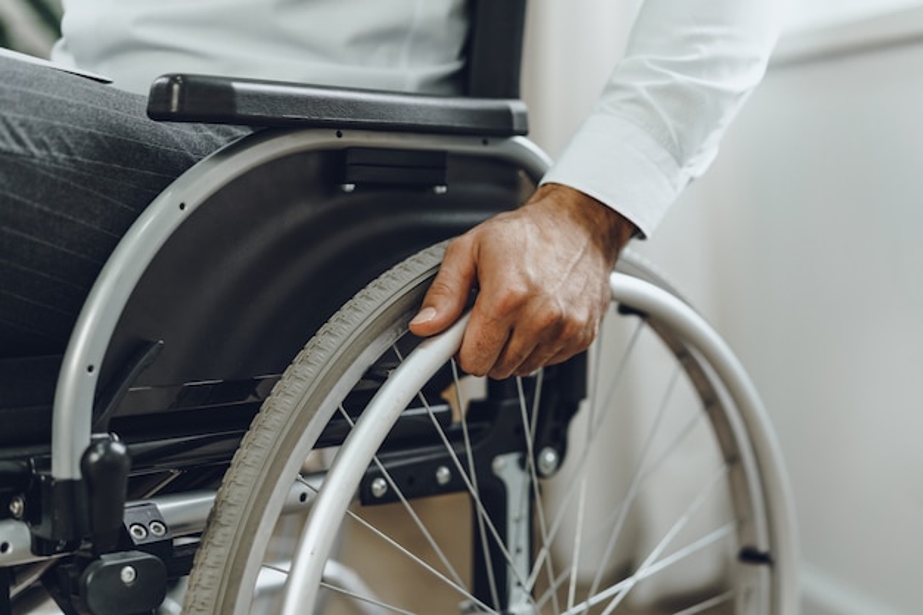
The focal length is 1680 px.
Which is more close to camera, the spot at (771, 509) or the spot at (363, 323)?
Answer: The closer one is the spot at (363, 323).
How far away from the viewer does the spot at (502, 155) sit? Round it.
Answer: Looks like 1.4 m.
Please tell me the depth of the shirt cuff as seen from the camera. Round it.
Answer: 1.4 m from the camera.
How far from the camera would you say the wheelchair armrest is? Round it.
Answer: The camera is 1.3 m from the wheelchair armrest.
The spot at (342, 193) — depth? Round it.
Answer: Close to 1.4 m.
How far would I have to move to get from the wheelchair armrest @ (328, 106) to the shirt cuff @ (621, 170) in a straight line? Round it.
Answer: Around 0.3 m.
